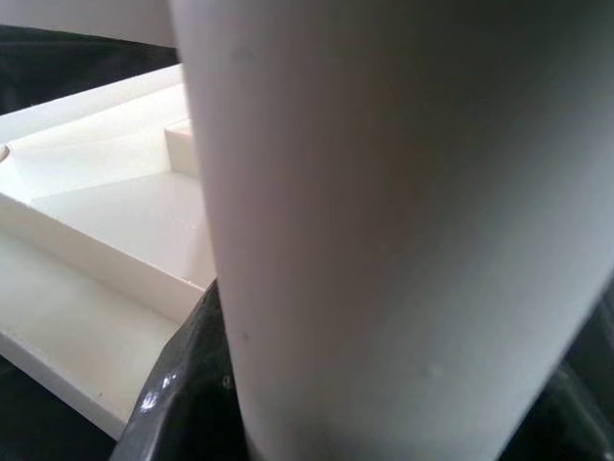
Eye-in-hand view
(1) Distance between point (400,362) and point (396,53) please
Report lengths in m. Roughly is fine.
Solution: 0.04 m
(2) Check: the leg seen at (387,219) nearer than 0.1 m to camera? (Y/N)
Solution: Y
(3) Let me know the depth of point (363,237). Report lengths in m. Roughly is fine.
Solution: 0.05 m
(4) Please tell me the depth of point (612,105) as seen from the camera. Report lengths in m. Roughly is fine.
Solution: 0.04 m
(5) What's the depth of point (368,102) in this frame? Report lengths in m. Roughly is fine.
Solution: 0.04 m
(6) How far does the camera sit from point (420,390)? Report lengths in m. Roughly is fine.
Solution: 0.06 m
